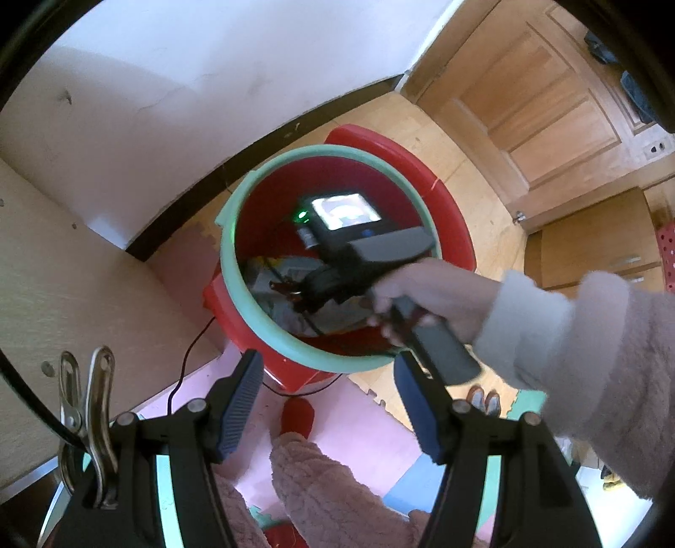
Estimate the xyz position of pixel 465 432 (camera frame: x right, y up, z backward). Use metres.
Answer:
(0.041, -0.043, -0.061)

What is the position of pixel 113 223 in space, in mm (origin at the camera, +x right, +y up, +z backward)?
(-481, 143, -418)

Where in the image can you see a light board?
(63, 274)

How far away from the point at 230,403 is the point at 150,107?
488mm

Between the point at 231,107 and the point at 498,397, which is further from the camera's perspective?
the point at 498,397

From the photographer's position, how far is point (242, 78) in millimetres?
391

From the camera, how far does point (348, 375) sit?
726 millimetres

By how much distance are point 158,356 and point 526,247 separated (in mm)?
1492

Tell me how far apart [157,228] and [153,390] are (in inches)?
21.35

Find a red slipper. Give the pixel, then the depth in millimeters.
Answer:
[297,415], 649 millimeters

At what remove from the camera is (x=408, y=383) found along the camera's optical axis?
95 mm

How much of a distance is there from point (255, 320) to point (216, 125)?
0.519m

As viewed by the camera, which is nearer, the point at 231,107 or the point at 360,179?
the point at 360,179

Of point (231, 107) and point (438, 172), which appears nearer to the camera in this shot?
point (231, 107)

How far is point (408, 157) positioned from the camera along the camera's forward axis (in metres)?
0.291

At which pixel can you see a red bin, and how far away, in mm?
(287, 369), 436 mm

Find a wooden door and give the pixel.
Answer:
(527,105)

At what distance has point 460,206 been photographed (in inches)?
37.69

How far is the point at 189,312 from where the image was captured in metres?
0.649

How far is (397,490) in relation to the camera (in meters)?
0.675

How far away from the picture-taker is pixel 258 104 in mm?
510

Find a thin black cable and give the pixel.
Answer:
(183,366)
